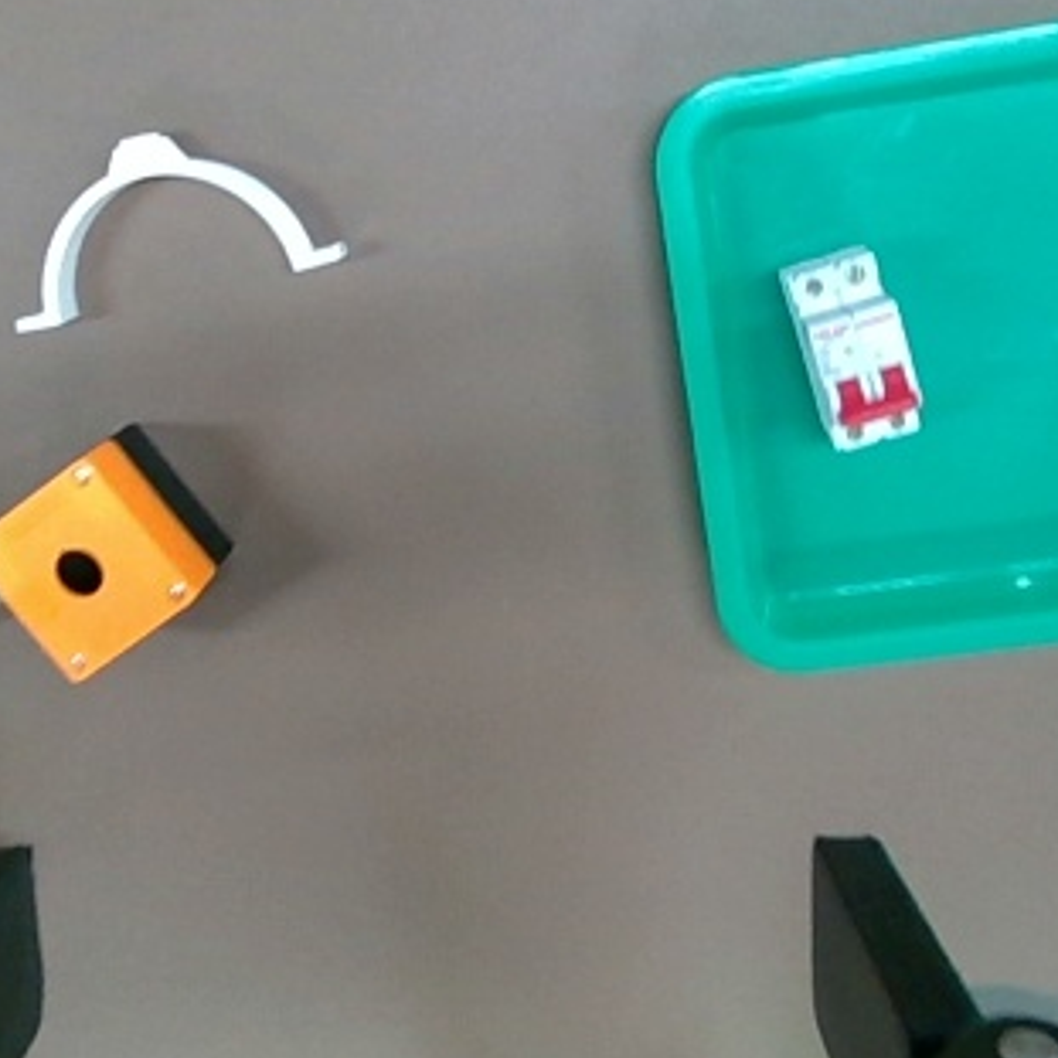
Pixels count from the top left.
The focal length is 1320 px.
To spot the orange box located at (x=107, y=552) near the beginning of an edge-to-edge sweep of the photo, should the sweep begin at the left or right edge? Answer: left
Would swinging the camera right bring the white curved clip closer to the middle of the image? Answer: no
